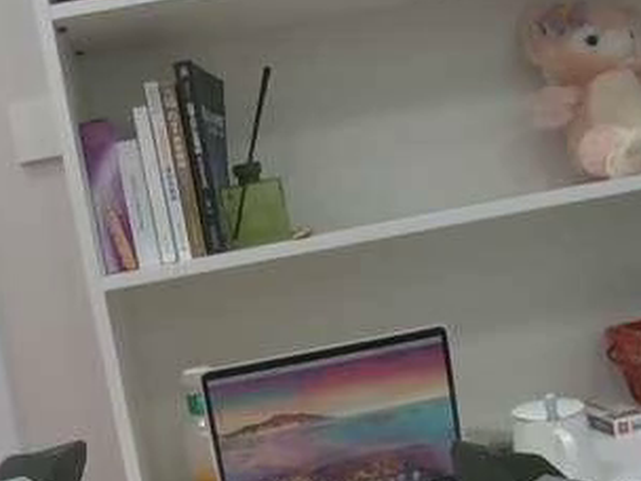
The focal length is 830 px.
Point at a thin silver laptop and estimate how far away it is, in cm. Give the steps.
Pixel: (332, 437)
Endpoints: (218, 468), (459, 424)
Size in pixels = sqrt((459 - 218)**2 + (468 - 424)**2) = 245 px
Physical size ~ 29.6 cm
Depth = focal length * physical size / size in pixels = 830 * 29.6 / 245 = 100.3 cm
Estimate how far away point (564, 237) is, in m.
1.30
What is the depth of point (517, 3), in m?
1.28
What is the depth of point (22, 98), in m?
1.28
